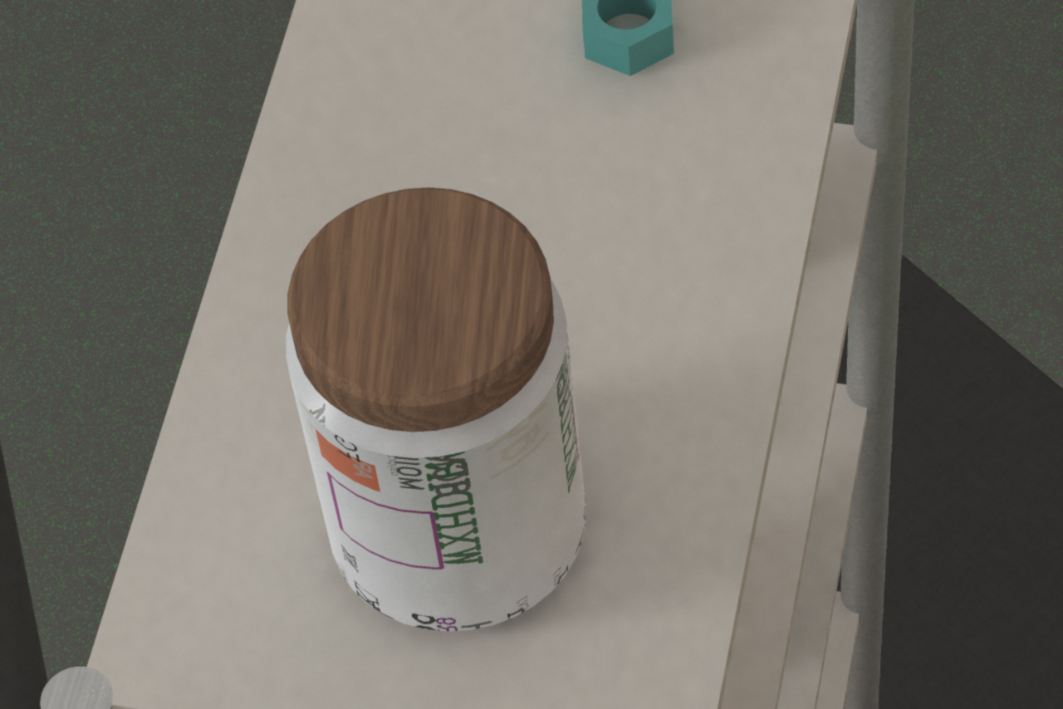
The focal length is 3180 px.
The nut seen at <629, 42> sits 90 cm from the camera.
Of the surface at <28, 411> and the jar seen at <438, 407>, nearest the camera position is the jar seen at <438, 407>.
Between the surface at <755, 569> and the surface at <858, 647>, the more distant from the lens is the surface at <858, 647>.
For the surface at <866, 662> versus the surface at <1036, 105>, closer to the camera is the surface at <866, 662>.
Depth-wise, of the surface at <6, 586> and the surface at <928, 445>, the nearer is the surface at <6, 586>.
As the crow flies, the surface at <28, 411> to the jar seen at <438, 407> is 198 cm.
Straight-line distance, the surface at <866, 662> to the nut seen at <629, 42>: 57 cm.
